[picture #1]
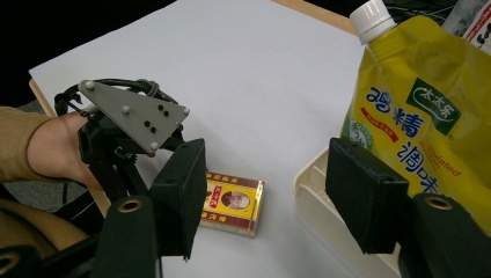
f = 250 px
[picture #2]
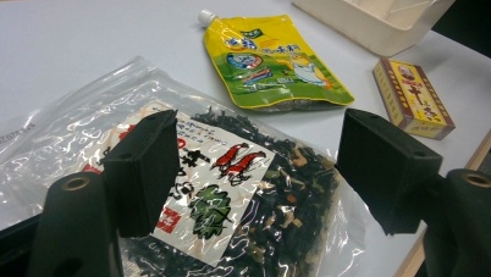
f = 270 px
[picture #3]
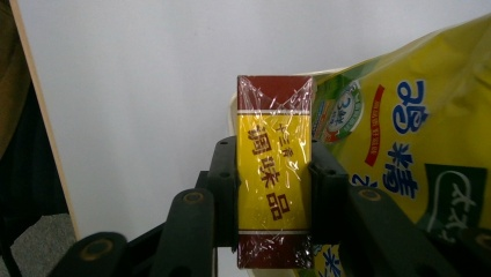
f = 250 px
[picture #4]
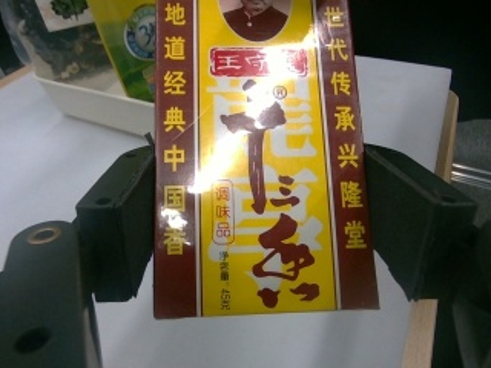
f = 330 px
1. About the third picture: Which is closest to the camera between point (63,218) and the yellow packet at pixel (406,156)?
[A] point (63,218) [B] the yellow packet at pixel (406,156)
[B] the yellow packet at pixel (406,156)
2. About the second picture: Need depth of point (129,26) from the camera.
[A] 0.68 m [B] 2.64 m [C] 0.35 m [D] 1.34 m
[C] 0.35 m
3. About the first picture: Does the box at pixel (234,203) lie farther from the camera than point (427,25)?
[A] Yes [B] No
[A] Yes
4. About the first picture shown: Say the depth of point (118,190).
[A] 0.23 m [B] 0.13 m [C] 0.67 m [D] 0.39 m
[A] 0.23 m
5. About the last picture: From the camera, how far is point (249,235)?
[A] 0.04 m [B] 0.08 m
[B] 0.08 m
